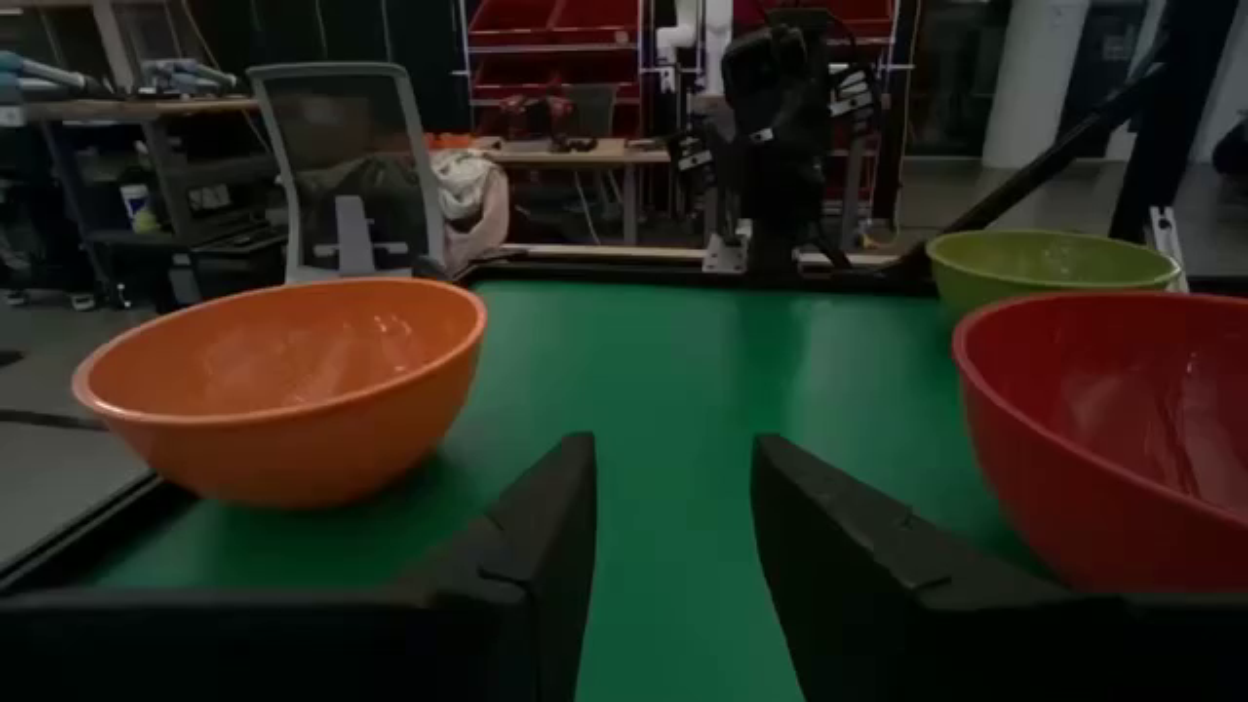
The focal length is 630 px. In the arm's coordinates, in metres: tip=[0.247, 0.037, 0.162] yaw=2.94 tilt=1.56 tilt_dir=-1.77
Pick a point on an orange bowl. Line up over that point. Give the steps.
Orange bowl: pixel (336, 420)
Where the gripper would land: below the image
Error right in the image ≈ -0.157 m
Error up in the image ≈ 0.185 m
Image right, in the arm's axes = (cos(yaw), sin(yaw)) = (cos(2.94), sin(2.94)) = (-0.980, 0.200)
Image up, in the arm's axes = (-sin(yaw), cos(yaw)) = (-0.200, -0.980)
Move = error right × image right + error up × image up = -0.157 × (-0.980, 0.200) + 0.185 × (-0.200, -0.980) = (0.117, -0.213) m
New position = tip + move = (0.247, 0.037) + (0.117, -0.213) = (0.364, -0.176) m
Distance to move = √(0.117² + (-0.213)²) = 0.243 m
Already lined up (within 0.02 m)? 0.243 ≥ 0.02, so no
